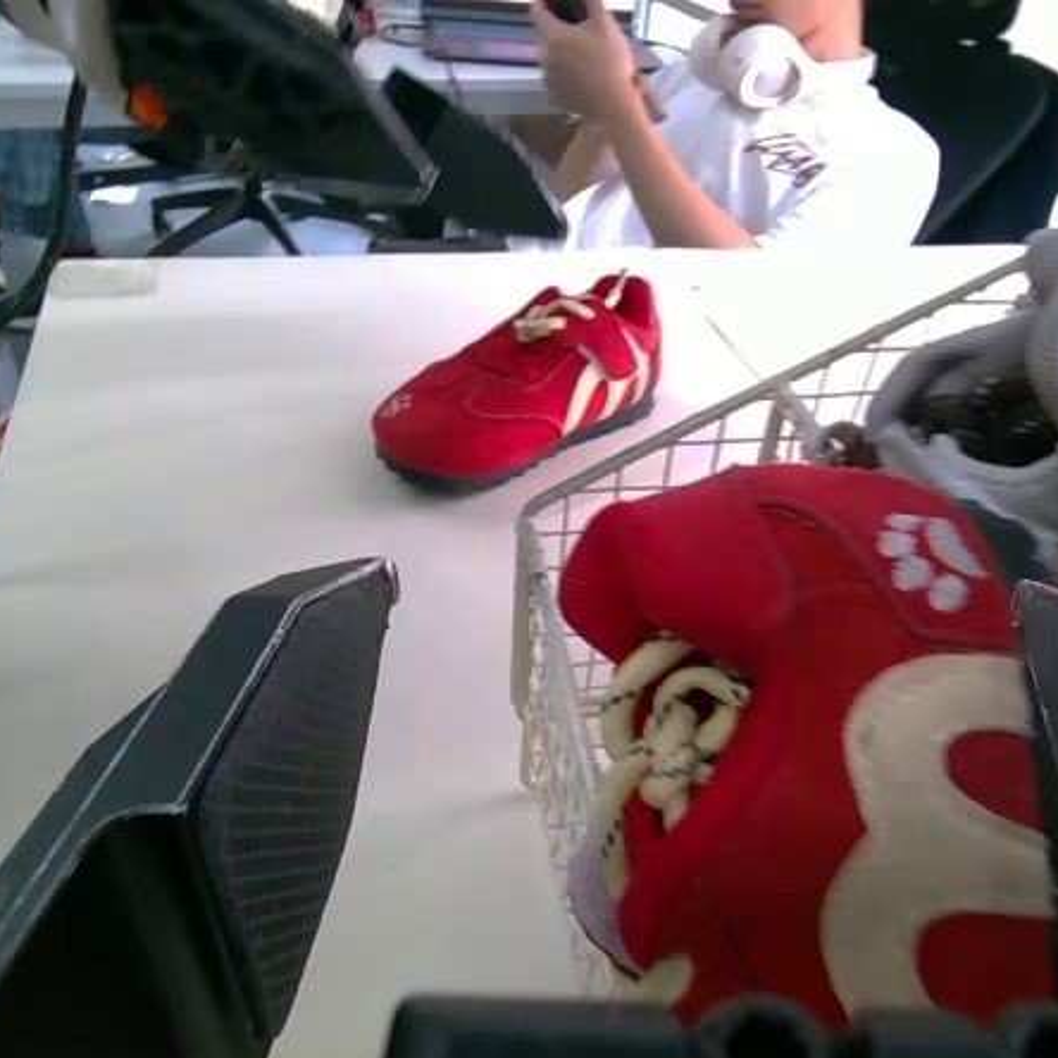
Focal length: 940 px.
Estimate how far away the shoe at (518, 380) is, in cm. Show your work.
True span ~ 6.1 cm
Opposite edges: (496, 330), (552, 452)
Span in pixels = sqrt((552 - 496)**2 + (452 - 330)**2) = 134 px
Distance from the camera = focal length * true span / span in pixels = 940 * 6.1 / 134 = 42.8 cm
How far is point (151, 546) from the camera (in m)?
0.375
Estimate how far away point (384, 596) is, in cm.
10.2
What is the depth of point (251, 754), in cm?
6.6
